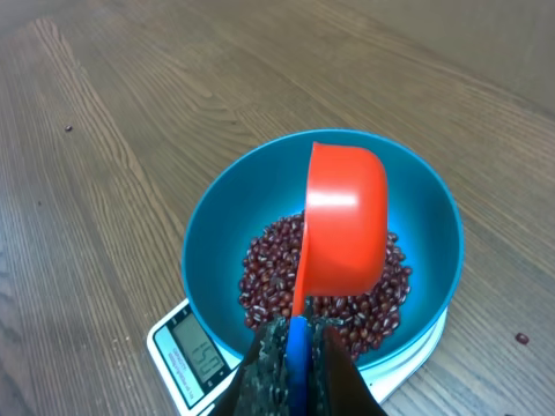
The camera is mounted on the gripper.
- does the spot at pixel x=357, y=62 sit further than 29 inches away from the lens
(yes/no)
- No.
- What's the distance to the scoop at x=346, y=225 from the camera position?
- 5.1 inches.
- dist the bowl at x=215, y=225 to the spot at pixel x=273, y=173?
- 2.3 inches.
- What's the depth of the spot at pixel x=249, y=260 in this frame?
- 11.1 inches.
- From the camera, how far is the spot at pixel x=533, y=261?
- 11.2 inches.
